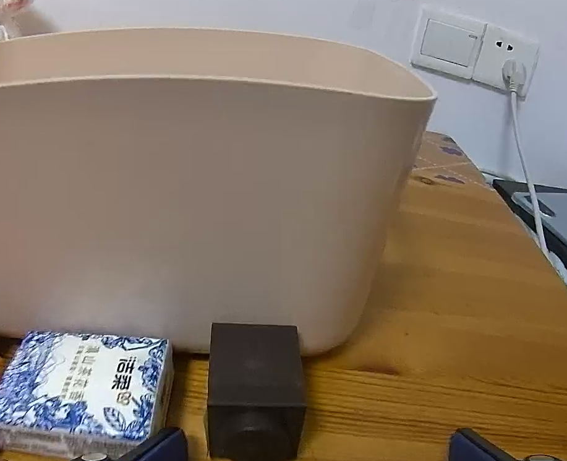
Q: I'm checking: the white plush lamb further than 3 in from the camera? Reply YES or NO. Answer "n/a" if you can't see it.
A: n/a
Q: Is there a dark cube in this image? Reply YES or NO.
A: YES
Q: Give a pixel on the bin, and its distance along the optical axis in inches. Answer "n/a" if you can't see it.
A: (128,189), 5.5 in
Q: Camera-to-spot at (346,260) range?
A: Looks like 6.4 in.
